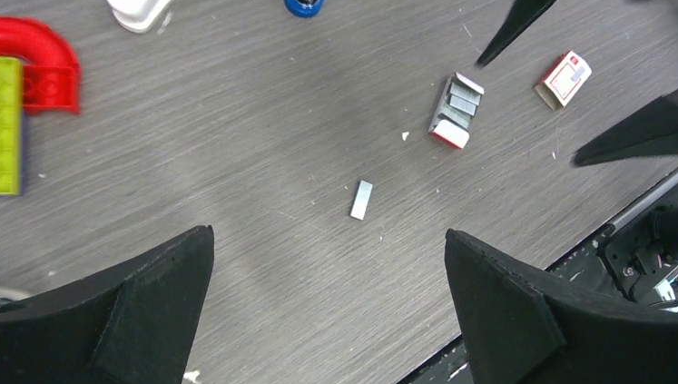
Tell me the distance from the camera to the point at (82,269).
28.7 cm

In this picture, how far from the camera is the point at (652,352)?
5.3 cm

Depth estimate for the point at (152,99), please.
32.1 cm

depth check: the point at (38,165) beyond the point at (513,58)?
No

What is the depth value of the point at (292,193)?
34.4 cm

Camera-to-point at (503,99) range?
43.2 cm

